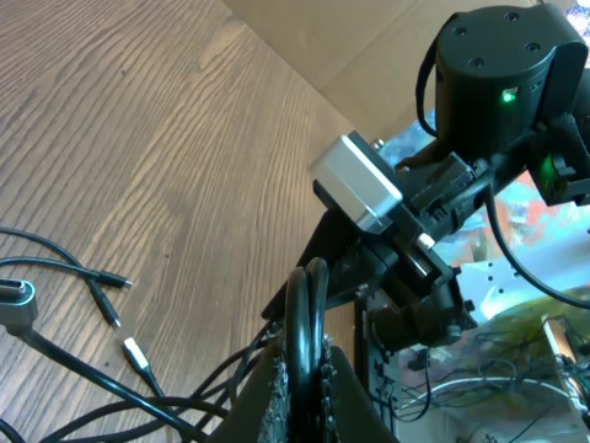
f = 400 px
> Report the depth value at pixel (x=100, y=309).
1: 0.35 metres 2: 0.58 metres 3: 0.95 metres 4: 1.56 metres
1
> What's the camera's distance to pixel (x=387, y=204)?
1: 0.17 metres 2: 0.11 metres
1
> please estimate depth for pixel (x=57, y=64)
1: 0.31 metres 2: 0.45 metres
2
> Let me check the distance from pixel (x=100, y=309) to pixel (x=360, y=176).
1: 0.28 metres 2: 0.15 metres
1
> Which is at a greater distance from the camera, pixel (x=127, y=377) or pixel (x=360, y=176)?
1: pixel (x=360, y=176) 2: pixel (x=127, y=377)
2
